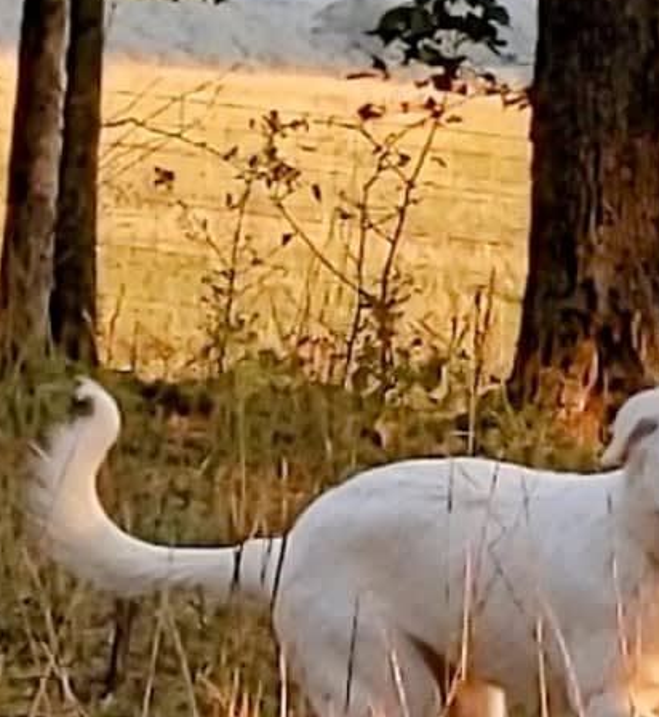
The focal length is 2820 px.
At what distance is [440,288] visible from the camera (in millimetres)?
13716

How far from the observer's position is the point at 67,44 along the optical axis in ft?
40.4

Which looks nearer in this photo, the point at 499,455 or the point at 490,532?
the point at 490,532

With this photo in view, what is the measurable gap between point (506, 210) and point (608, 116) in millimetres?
9867

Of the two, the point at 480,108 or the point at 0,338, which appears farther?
the point at 480,108

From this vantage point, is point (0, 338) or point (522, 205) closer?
point (0, 338)

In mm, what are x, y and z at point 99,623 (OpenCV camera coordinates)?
(-556, 641, 6820)

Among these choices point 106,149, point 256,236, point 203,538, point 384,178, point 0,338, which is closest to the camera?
point 203,538

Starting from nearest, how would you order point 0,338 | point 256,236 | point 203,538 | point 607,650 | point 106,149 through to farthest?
1. point 607,650
2. point 203,538
3. point 0,338
4. point 106,149
5. point 256,236

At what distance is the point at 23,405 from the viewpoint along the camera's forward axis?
355 inches

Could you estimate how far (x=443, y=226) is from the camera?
18.0 m

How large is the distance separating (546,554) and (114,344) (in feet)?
23.3

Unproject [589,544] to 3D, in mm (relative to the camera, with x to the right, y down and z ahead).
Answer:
(482, 345, 5203)

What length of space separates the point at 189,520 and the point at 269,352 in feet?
8.89

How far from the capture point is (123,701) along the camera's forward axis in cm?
612

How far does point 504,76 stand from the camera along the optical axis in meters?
10.9

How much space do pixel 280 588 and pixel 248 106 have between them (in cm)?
1064

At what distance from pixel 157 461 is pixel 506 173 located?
1367 cm

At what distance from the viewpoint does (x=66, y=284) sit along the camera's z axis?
12403mm

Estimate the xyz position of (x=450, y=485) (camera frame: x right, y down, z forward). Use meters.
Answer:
(0.23, 0.24, 5.26)

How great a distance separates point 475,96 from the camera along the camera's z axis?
10.5 metres

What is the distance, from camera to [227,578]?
551 centimetres

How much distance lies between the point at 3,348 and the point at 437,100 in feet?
6.02
